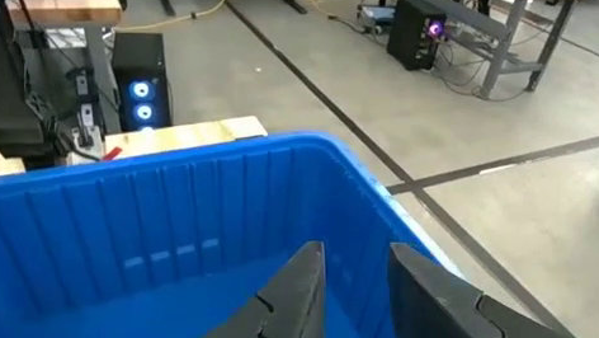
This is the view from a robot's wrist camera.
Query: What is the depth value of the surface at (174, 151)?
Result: 482 mm
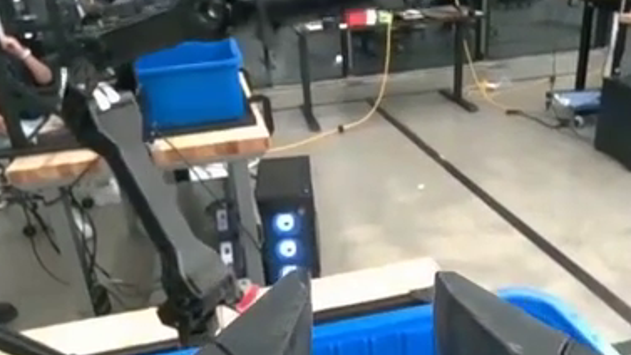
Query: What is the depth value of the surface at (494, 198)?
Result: 3099 mm
